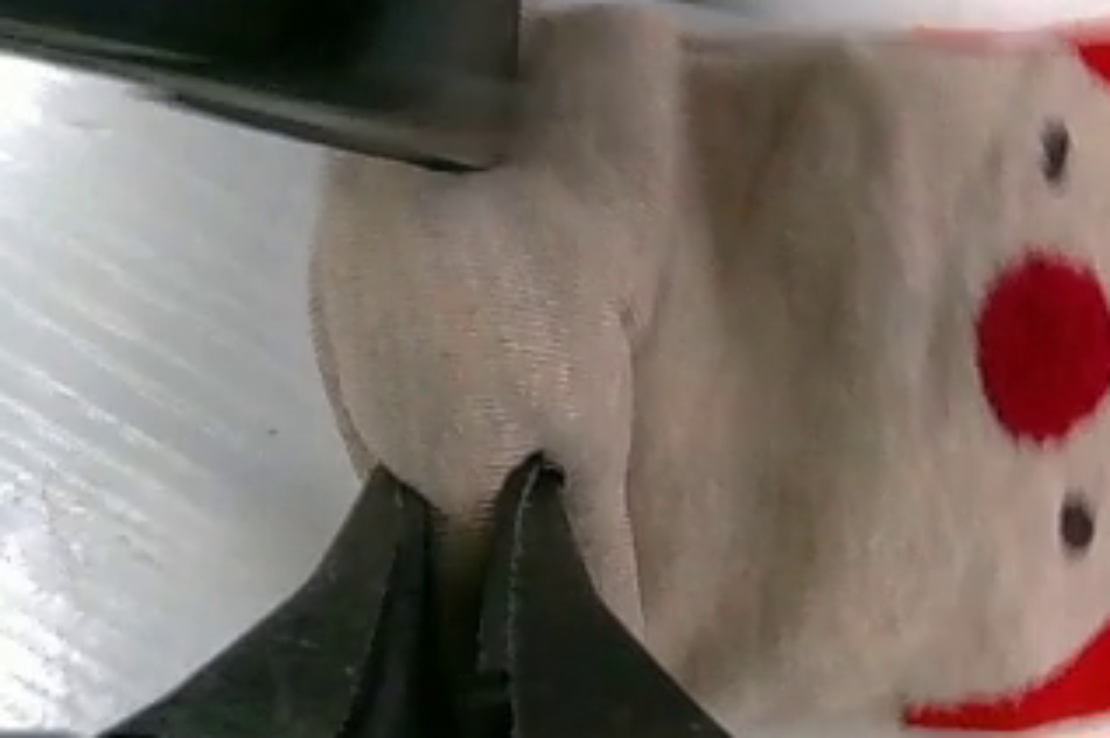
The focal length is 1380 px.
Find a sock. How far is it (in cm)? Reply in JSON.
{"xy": [985, 382], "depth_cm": 15.2}
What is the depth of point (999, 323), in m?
0.153
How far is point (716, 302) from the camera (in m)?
0.152
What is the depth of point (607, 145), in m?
0.141
